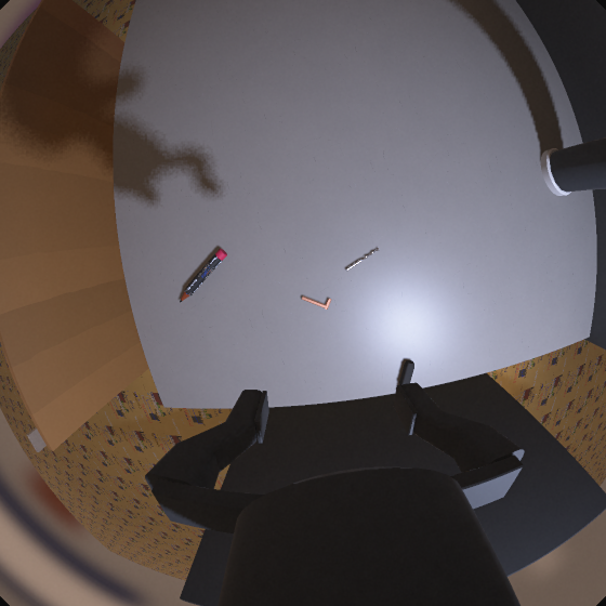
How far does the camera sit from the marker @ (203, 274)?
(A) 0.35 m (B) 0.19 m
(A)
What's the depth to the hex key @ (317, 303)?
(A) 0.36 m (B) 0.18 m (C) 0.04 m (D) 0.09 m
(A)
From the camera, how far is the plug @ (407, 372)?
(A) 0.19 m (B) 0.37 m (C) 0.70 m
(B)
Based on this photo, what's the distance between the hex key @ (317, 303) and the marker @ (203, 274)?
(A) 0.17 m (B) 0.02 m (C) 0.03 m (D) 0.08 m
(A)
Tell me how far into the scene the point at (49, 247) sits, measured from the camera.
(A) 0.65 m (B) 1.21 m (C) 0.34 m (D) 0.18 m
(C)
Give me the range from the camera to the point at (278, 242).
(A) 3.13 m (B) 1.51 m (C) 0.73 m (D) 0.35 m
(D)
